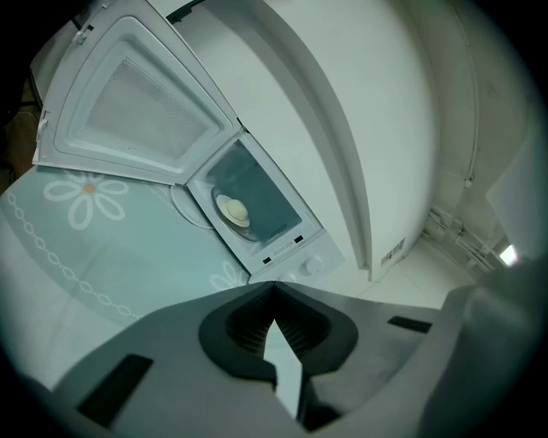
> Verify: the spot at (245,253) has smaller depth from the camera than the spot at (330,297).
no
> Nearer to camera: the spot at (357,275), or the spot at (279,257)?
the spot at (279,257)
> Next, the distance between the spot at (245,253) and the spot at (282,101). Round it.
around 73 centimetres
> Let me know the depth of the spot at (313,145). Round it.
around 69 centimetres
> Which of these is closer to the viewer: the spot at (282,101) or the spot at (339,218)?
the spot at (282,101)
